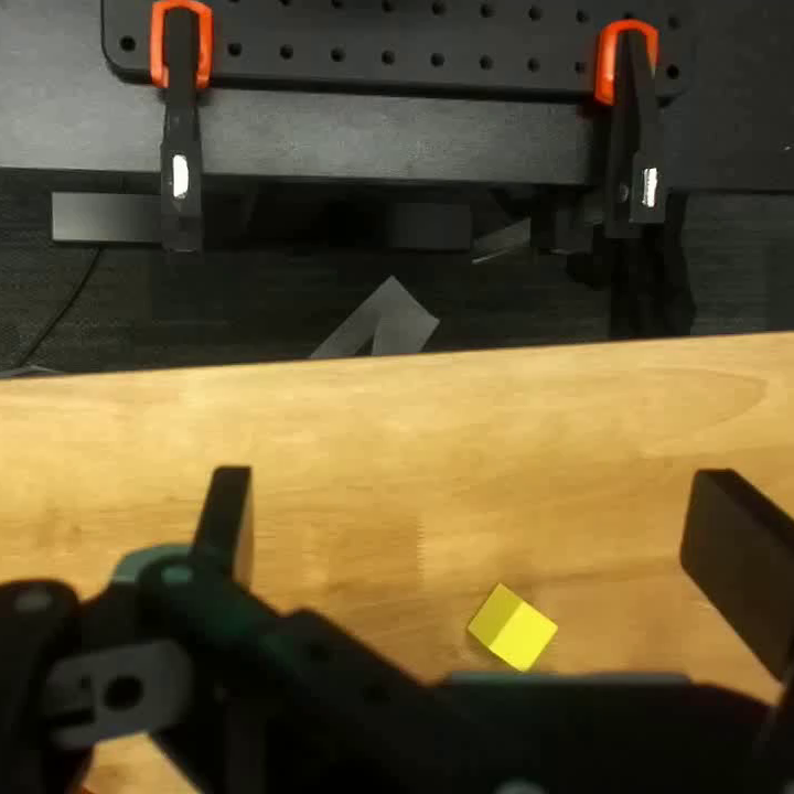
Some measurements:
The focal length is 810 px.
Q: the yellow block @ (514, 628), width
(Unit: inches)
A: about 1.7 in
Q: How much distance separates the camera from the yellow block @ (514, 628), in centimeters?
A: about 46.2 cm
